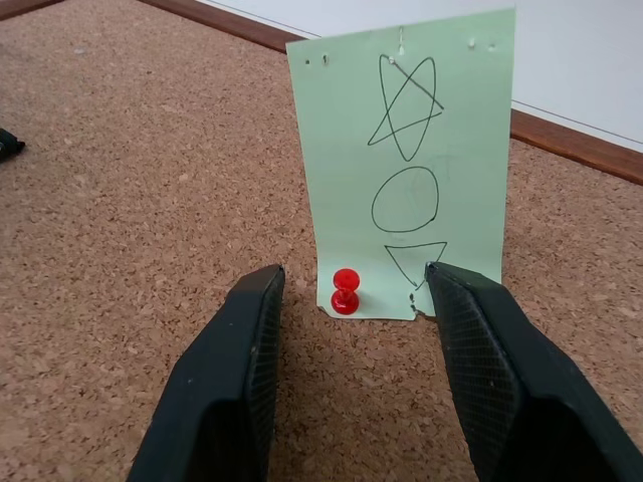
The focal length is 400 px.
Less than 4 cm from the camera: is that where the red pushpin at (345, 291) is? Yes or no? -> No
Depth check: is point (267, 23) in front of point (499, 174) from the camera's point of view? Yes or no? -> No
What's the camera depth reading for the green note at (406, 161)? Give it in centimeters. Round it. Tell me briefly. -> Looks like 10 cm.
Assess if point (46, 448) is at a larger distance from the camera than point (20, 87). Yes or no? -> No
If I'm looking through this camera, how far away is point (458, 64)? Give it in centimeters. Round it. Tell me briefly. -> Point (458, 64) sits about 9 cm away.
